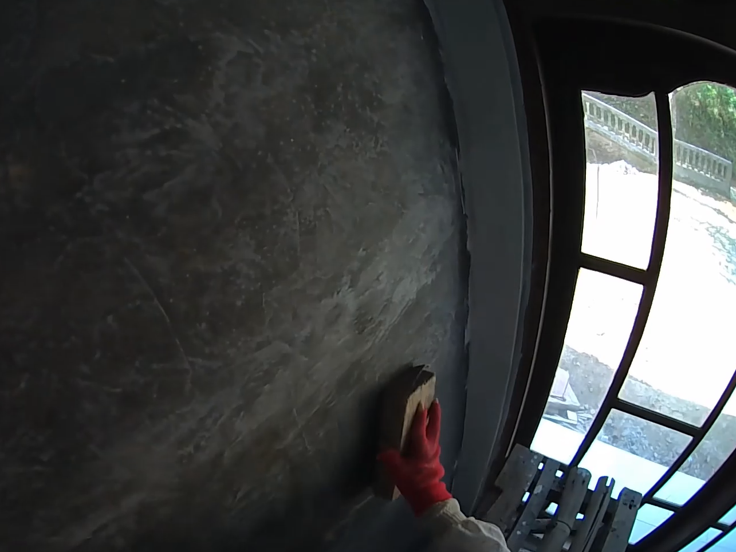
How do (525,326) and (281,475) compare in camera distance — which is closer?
(281,475)

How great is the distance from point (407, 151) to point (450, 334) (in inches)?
14.15

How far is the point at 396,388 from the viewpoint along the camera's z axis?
0.53 metres

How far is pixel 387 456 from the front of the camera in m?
0.47

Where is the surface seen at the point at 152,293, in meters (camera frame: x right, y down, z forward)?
(-0.149, 0.011, 0.211)

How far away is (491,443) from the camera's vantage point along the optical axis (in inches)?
36.61

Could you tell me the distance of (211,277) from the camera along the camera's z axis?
0.25 meters

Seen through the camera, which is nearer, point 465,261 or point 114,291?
point 114,291

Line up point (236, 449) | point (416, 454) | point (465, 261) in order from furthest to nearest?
point (465, 261) → point (416, 454) → point (236, 449)

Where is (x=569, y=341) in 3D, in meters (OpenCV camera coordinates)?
(1.881, 0.535, 2.816)

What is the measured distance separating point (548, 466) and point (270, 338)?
0.75 m

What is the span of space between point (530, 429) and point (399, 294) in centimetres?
75.1

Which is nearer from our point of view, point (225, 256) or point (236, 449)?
point (225, 256)

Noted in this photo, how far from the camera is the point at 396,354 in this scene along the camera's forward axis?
498 millimetres

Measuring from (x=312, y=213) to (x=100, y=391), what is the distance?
0.779 ft

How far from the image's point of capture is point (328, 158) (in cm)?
32.4

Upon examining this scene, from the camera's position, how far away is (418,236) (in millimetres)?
484

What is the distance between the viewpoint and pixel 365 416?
0.47 m

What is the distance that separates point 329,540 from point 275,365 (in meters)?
0.43

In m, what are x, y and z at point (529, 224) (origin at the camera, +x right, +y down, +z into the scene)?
(0.296, -0.096, 0.587)

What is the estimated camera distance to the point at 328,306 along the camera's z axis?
0.36 meters

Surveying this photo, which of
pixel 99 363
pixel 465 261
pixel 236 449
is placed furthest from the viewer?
pixel 465 261

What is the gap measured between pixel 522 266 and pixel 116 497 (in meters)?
0.69
